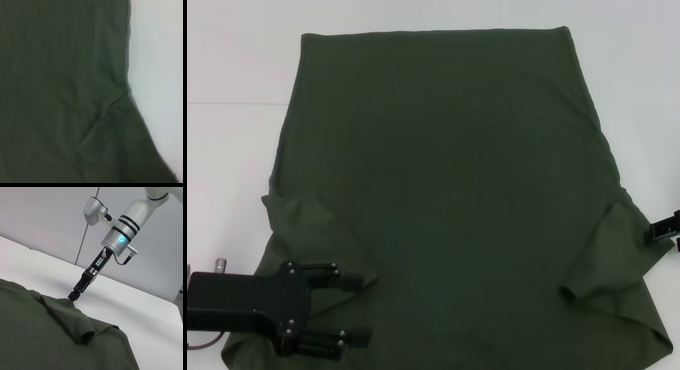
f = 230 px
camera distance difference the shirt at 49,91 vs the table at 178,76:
1.6 in
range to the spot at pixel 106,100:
8.9 in
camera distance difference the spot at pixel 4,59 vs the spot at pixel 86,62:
1.8 in
